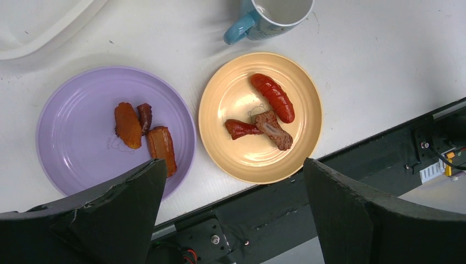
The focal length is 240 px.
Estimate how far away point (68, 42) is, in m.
0.314
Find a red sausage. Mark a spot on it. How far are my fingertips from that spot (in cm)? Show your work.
Where the fingertips would meet: pixel (234, 164), depth ≈ 14.9 cm
Red sausage: pixel (271, 97), depth ≈ 36.2 cm
Forward = object depth - fingertip depth = 36.2 - 14.9 = 21.3 cm
Right of the fingertips ≈ 5.4 cm
Down from the fingertips ≈ -7.5 cm
Total distance = sqrt(forward^2 + right^2 + down^2) = sqrt(21.3^2 + 5.4^2 + (-7.5)^2) = 23.2 cm
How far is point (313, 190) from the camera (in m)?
0.131
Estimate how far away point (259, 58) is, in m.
0.361
